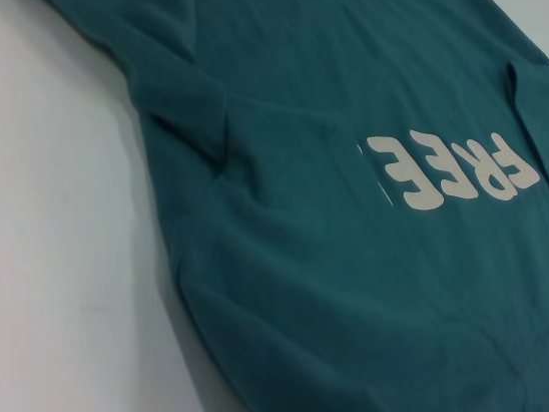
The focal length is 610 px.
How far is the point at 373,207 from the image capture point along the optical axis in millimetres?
309

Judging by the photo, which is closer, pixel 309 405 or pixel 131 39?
pixel 309 405

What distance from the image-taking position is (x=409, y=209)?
1.071 ft

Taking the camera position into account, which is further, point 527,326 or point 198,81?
point 527,326

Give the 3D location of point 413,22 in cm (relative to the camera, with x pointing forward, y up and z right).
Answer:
(48.7, 14.6, 11.0)

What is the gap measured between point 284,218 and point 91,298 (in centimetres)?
9.0

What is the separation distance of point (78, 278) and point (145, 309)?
2.6 cm

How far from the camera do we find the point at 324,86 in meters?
0.364

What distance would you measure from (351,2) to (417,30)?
0.063 metres

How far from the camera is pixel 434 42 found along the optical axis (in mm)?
483

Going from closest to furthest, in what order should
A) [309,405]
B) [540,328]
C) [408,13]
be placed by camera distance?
[309,405] < [540,328] < [408,13]

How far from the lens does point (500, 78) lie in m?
0.501

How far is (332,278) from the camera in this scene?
26.1 centimetres

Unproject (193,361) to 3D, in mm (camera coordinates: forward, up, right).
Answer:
(216, -55, -28)

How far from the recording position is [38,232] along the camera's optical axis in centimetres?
21.8

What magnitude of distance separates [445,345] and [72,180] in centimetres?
17.0

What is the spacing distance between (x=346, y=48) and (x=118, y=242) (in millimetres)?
237

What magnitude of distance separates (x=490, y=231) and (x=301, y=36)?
0.547 ft

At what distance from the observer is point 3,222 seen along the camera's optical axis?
21.4 cm

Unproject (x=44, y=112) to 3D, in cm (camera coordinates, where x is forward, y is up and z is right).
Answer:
(25.2, 3.8, -9.4)

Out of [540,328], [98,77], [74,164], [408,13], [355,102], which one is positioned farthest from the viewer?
[408,13]

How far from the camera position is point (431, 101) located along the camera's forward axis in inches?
16.52
